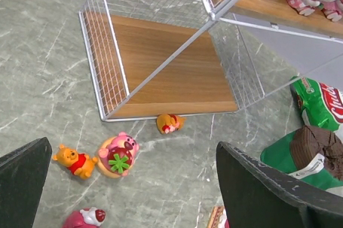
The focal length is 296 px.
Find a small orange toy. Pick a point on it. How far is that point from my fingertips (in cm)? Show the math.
Where the fingertips would meet: at (132, 146), depth ≈ 14.9 cm
Small orange toy: at (168, 123), depth ≈ 46.7 cm
Ahead = object depth − fingertip depth = 46.7 − 14.9 = 31.8 cm
Right of the fingertips ≈ 4.5 cm
Down from the fingertips ≈ 0.1 cm
Straight-line distance = √(ahead² + right² + down²) = √(31.8² + 4.5² + 0.1²) = 32.1 cm
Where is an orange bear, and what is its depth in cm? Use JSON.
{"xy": [76, 160], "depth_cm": 36.9}
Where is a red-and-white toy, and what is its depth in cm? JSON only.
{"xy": [219, 224], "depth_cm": 44.1}
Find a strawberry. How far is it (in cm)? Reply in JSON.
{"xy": [119, 153], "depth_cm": 37.3}
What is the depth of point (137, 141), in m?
0.454
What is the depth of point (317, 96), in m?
0.693
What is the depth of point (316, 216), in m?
0.063
